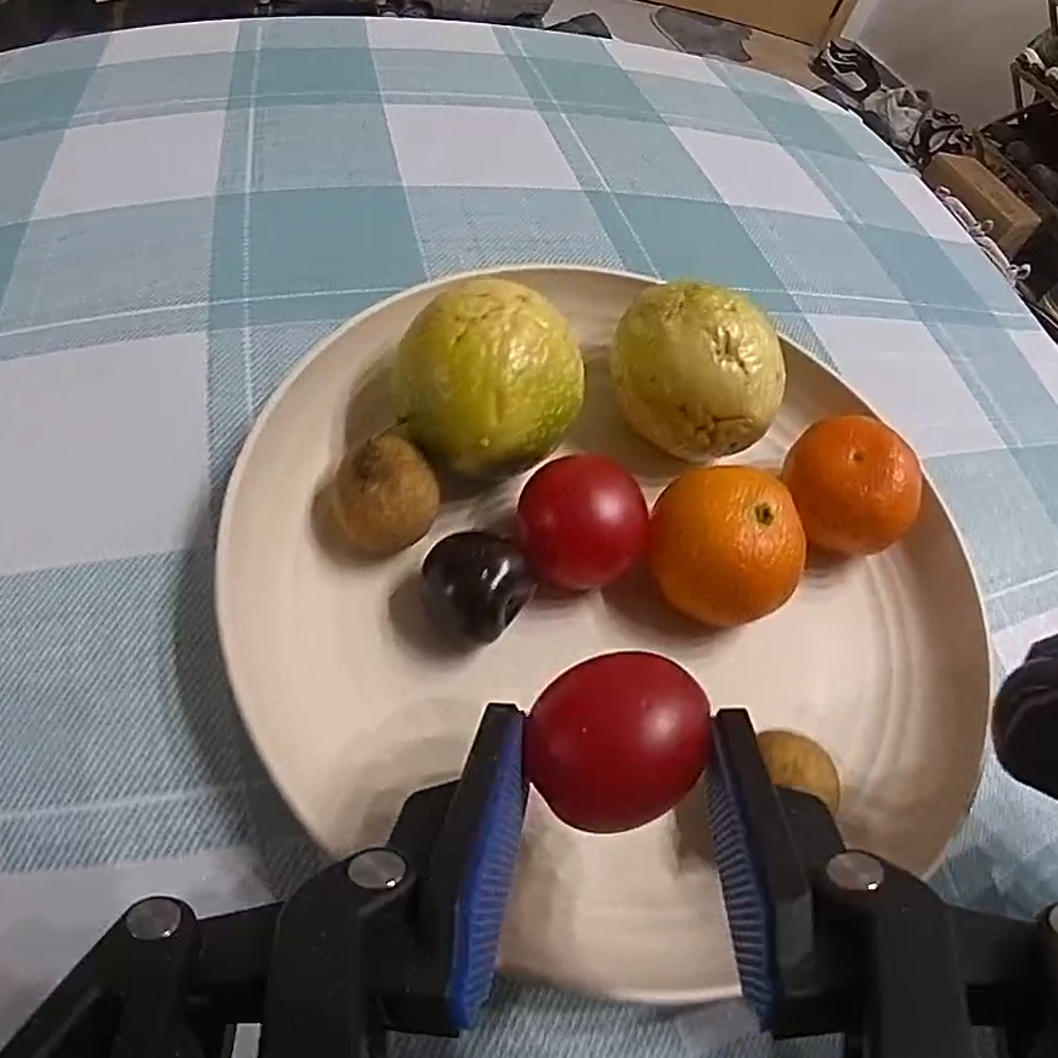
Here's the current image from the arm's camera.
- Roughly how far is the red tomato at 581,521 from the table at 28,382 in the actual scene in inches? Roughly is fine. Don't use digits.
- seven inches
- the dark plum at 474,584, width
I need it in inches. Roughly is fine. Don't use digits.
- one inch
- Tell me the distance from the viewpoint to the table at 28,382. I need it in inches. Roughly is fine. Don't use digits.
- seven inches
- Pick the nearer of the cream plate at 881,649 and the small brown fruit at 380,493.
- the small brown fruit
